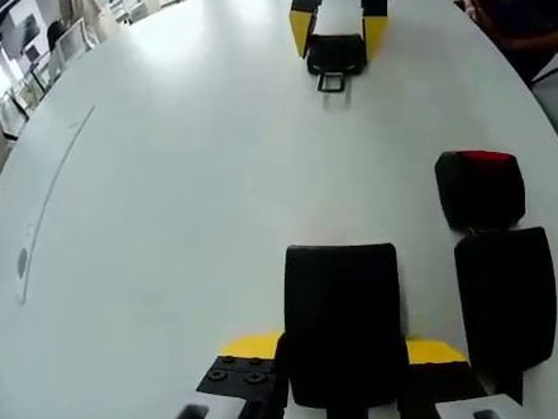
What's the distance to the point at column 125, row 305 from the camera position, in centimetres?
15.5cm
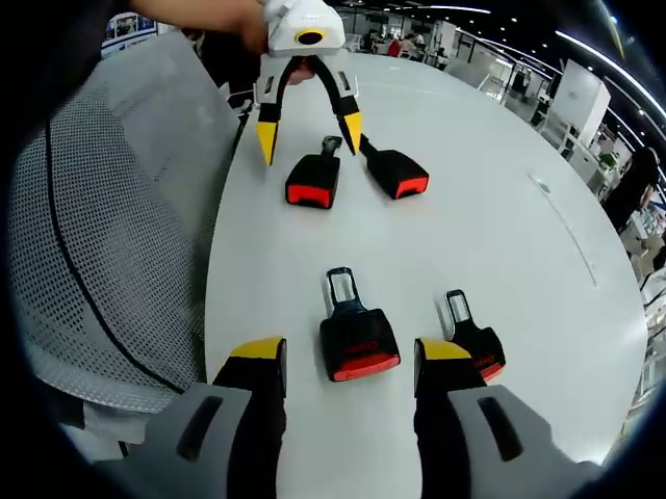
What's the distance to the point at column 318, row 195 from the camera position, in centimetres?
21.4cm
